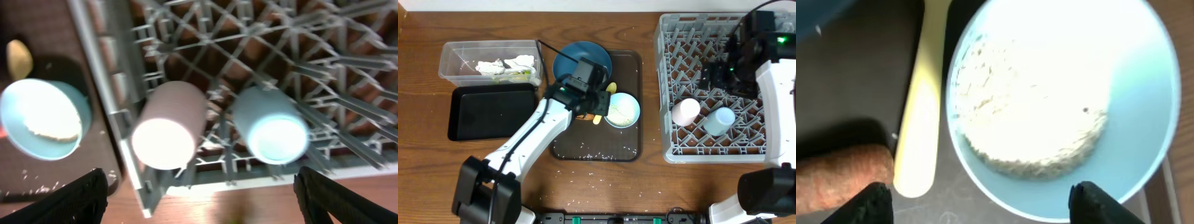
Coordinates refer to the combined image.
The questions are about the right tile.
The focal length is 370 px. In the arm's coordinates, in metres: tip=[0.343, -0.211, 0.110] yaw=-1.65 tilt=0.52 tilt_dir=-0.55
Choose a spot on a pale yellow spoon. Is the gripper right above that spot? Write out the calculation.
Pale yellow spoon: pixel (931, 37)
Going straight down, the gripper lands at: (926, 135)
Offset right in the picture ≈ 0.001 m
Offset up in the picture ≈ 0.052 m
Picture right, in the arm's axes = (cos(yaw), sin(yaw)) = (cos(-1.65), sin(-1.65)) = (-0.079, -0.997)
Picture up, in the arm's axes = (-sin(yaw), cos(yaw)) = (0.997, -0.079)
Move = offset right · picture right + offset up · picture up = 0.001 · (-0.079, -0.997) + 0.052 · (0.997, -0.079) = (0.052, -0.005) m
Target = tip + move = (0.343, -0.211) + (0.052, -0.005) = (0.395, -0.216) m
Distance to move = √(0.052² + (-0.005)²) = 0.052 m
Lined up (within 0.02 m)? 0.052 ≥ 0.02, so no
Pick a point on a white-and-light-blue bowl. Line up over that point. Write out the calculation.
White-and-light-blue bowl: pixel (1146, 71)
Going straight down, the gripper lands at: (926, 135)
Offset right in the picture ≈ 0.113 m
Offset up in the picture ≈ 0.036 m
Picture right, in the arm's axes = (cos(yaw), sin(yaw)) = (cos(-1.65), sin(-1.65)) = (-0.079, -0.997)
Picture up, in the arm's axes = (-sin(yaw), cos(yaw)) = (0.997, -0.079)
Move = offset right · picture right + offset up · picture up = 0.113 · (-0.079, -0.997) + 0.036 · (0.997, -0.079) = (0.027, -0.116) m
Target = tip + move = (0.343, -0.211) + (0.027, -0.116) = (0.370, -0.327) m
Distance to move = √(0.027² + (-0.116)²) = 0.119 m
Lined up before moving (within 0.02 m)? 0.119 ≥ 0.02, so no
